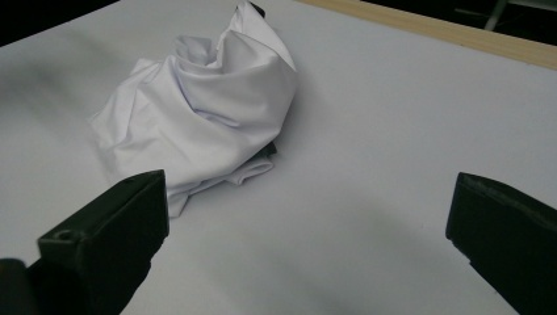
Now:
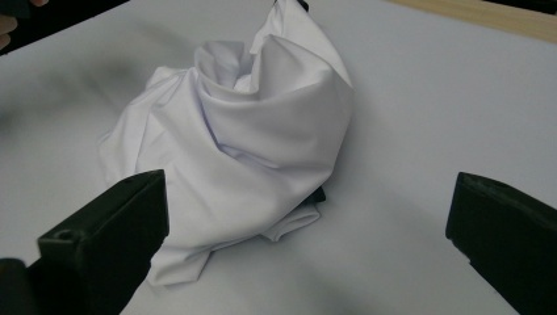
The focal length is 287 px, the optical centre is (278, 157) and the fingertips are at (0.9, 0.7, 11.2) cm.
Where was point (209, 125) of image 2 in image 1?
[185, 95]
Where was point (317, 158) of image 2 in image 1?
[268, 119]
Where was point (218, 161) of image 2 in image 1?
[193, 122]
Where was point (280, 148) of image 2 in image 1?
[240, 110]
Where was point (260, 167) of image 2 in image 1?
[225, 126]
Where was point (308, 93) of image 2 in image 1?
[260, 71]
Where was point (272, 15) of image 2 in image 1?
[234, 19]
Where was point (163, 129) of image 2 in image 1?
[148, 101]
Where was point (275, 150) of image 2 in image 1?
[236, 111]
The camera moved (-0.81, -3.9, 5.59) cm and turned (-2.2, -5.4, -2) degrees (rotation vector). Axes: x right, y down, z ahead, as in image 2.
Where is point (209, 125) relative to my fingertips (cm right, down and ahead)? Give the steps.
Match in image 1: (185, 95)
Lens distortion: small
Corrected for the turn = (185, 95) rotated by (2.2, 5.4, 2) degrees = (216, 82)
Parallax in y = 82 − 125 = -43 px
Pixels from centre = 82 − 157 = -75 px
Depth = (focal length × move down − pixels from centre × move ahead) ÷ parallax = (287 × (-3.9) − (-75) × 5.59) ÷ (-43) = (-1119.3 − (-419.25)) ÷ (-43) = -700.05 ÷ (-43) = 16.3 cm
Right of the camera = (x − centre x) × depth ÷ focal length = (209 − 278) × 16.3 ÷ 287 = -3.9 cm
Down from the camera = (y − centre y) × depth ÷ focal length = (125 − 157) × 16.3 ÷ 287 = -1.8 cm
Offset = (right, down, depth) − fingertips = (-3.9, -1.8, 16.3) − (0.9, 0.7, 11.2) = (-4.8, -2.5, 5.1) cm
Is that point where the fingertips would close? no
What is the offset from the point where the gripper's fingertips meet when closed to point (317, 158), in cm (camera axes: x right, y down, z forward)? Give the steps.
Match in image 1: (268, 119)
Lens distortion: small
Corrected for the turn = (268, 119) rotated by (2.2, 5.4, 2) degrees = (297, 108)
Parallax in y = 108 − 158 = -50 px
Pixels from centre = 108 − 157 = -49 px
Depth = (focal length × move down − pixels from centre × move ahead) ÷ parallax = (287 × (-3.9) − (-49) × 5.59) ÷ (-50) = (-1119.3 − (-273.91)) ÷ (-50) = -845.39 ÷ (-50) = 16.9 cm
Right of the camera = (x − centre x) × depth ÷ focal length = (317 − 278) × 16.9 ÷ 287 = 2.3 cm
Down from the camera = (y − centre y) × depth ÷ focal length = (158 − 157) × 16.9 ÷ 287 = 0.1 cm
Offset = (right, down, depth) − fingertips = (2.3, 0.1, 16.9) − (0.9, 0.7, 11.2) = (1.4, -0.6, 5.7) cm
Is that point where the fingertips would close? no
